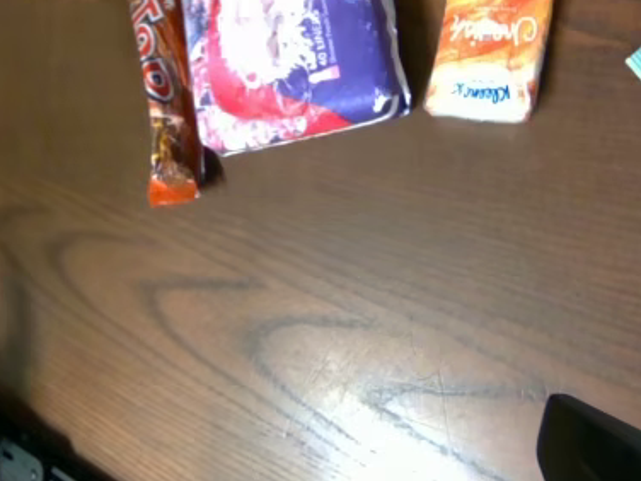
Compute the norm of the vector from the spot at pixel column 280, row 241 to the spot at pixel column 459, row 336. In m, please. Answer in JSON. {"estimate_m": 0.128}
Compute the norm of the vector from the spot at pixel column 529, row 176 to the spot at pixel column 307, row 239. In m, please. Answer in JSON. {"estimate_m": 0.135}
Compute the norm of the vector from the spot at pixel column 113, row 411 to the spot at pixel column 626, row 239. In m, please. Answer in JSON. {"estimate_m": 0.379}
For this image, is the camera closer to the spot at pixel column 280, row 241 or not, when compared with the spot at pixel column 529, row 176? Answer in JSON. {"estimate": false}
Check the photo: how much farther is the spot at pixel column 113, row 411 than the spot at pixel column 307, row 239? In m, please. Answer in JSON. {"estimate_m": 0.068}
